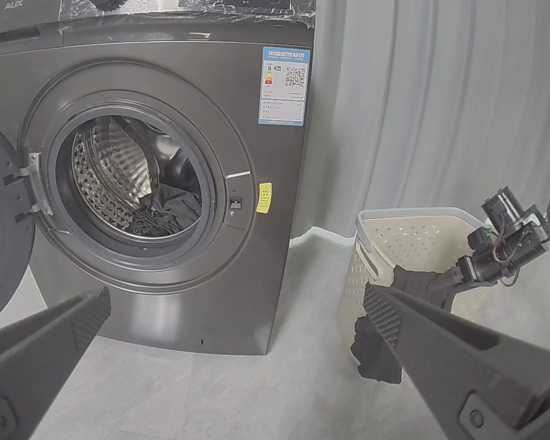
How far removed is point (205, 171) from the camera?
0.412 m

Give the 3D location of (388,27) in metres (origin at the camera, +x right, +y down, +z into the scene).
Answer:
(0.421, -0.631, 0.752)

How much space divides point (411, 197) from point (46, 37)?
1351 mm

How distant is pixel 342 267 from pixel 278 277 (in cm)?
58.5

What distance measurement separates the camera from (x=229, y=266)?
51.8 cm

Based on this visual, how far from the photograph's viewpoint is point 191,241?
1.594ft

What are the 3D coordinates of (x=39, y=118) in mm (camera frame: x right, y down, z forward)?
(-407, -156, 334)

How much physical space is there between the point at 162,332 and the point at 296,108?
1.959 feet

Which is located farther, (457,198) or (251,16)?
(457,198)

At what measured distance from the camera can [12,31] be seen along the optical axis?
0.234m

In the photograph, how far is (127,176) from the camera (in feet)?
2.209

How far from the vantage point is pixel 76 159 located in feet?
1.479

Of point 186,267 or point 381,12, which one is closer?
point 186,267

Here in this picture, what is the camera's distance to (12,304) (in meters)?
0.625

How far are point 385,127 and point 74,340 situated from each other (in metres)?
1.133

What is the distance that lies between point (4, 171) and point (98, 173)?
0.772 ft

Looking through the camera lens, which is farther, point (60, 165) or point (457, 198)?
point (457, 198)

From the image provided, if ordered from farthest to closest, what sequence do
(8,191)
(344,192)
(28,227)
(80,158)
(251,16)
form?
(344,192)
(80,158)
(28,227)
(8,191)
(251,16)

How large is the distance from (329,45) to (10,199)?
973mm

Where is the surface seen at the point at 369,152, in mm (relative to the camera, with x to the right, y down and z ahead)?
(367, -244, 997)

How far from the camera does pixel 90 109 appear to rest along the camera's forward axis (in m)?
0.334

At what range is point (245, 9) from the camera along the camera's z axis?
0.904ft

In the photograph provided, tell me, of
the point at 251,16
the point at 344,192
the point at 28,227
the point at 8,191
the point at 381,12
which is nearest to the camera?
the point at 251,16
